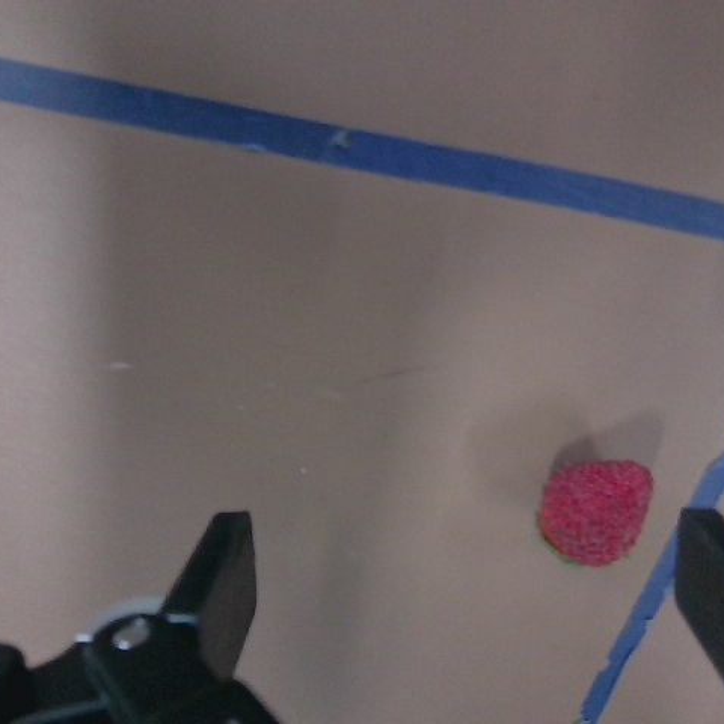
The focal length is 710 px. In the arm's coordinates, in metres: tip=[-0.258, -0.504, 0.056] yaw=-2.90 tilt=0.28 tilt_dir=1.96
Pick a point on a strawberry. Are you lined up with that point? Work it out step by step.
Strawberry: pixel (596, 501)
Where the gripper would land: (445, 400)
Offset right in the image ~ 0.042 m
Offset up in the image ~ -0.022 m
Image right, in the arm's axes = (cos(yaw), sin(yaw)) = (cos(-2.90), sin(-2.90)) = (-0.971, -0.239)
Image up, in the arm's axes = (-sin(yaw), cos(yaw)) = (0.239, -0.971)
Move = offset right * image right + offset up * image up = 0.042 * (-0.971, -0.239) + (-0.022) * (0.239, -0.971) = (-0.046, 0.011) m
New position = tip + move = (-0.258, -0.504) + (-0.046, 0.011) = (-0.304, -0.493) m
Distance to move = sqrt((-0.046)**2 + 0.011**2) = 0.047 m
Lined up (within 0.02 m)? 0.047 >= 0.02, so no
